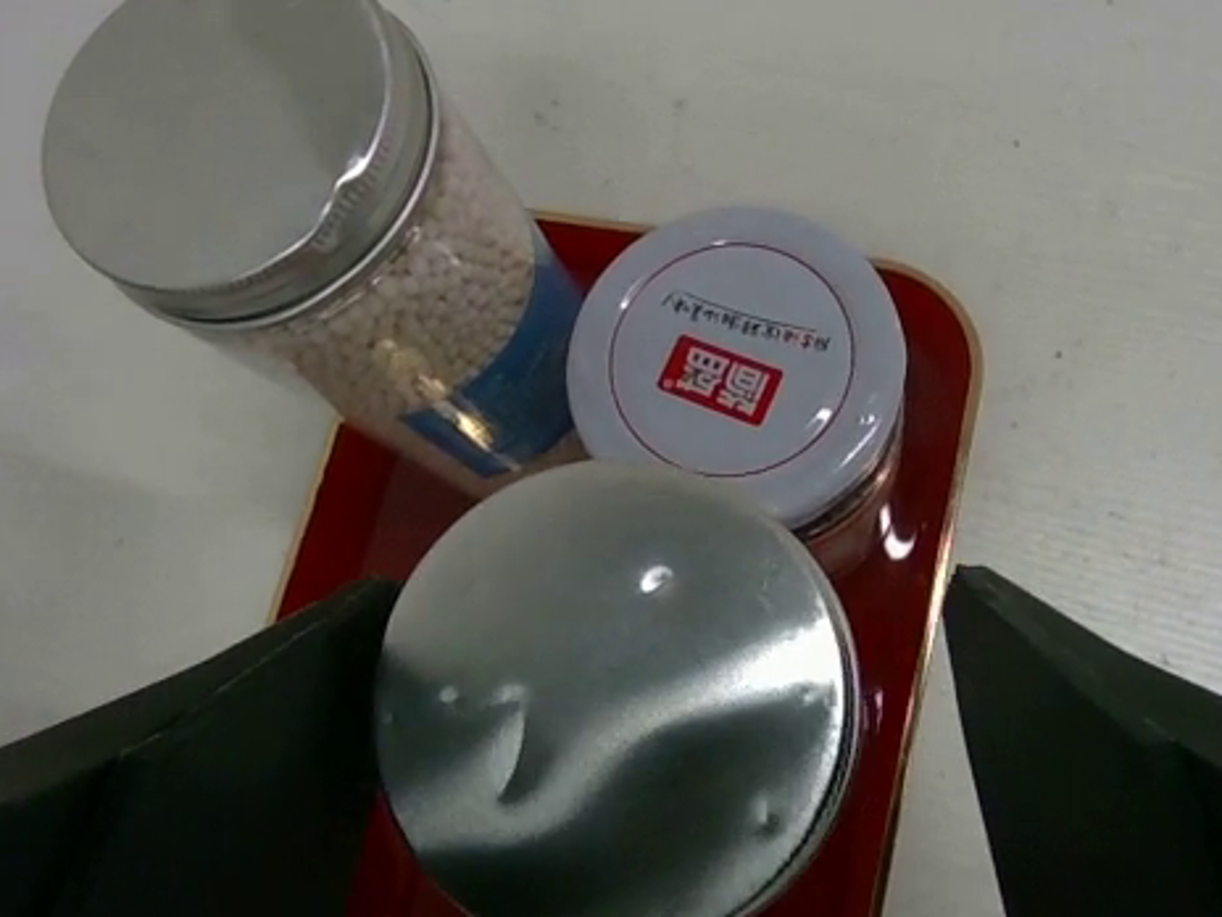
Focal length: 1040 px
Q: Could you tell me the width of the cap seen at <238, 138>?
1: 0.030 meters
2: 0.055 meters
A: 2
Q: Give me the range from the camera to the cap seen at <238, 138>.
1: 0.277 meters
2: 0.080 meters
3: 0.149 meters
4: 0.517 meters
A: 3
